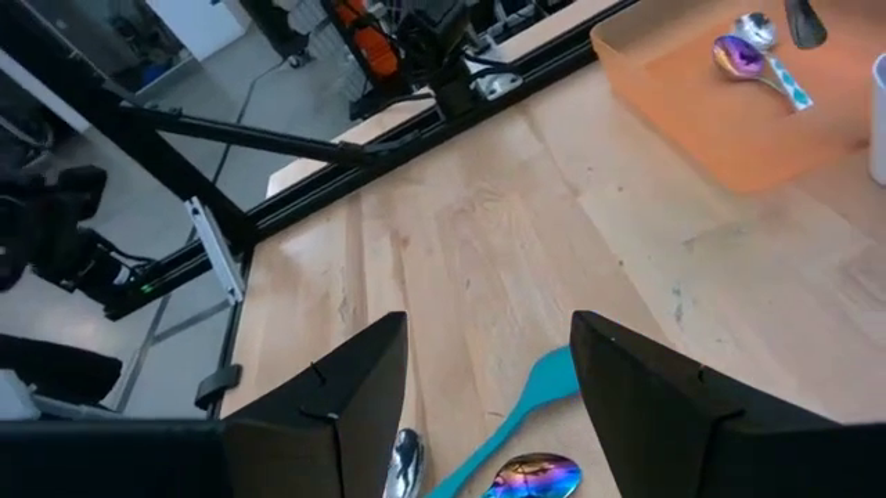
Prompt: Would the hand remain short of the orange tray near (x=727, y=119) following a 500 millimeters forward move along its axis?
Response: No

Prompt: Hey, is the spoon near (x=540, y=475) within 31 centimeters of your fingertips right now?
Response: Yes

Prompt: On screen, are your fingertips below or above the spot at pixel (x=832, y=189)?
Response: Below

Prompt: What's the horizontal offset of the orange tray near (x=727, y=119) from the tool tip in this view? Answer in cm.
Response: Right 24.3 centimeters

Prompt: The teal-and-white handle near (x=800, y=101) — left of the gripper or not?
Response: No

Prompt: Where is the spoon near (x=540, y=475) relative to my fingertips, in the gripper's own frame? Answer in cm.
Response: Right 4.8 centimeters, then down 17.1 centimeters, then forward 11.4 centimeters

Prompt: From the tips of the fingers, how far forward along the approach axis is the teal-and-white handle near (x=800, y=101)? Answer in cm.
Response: 29.9 centimeters

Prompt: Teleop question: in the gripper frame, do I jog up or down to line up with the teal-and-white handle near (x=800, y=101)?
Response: Up

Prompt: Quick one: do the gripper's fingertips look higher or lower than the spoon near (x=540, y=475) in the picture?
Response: Higher

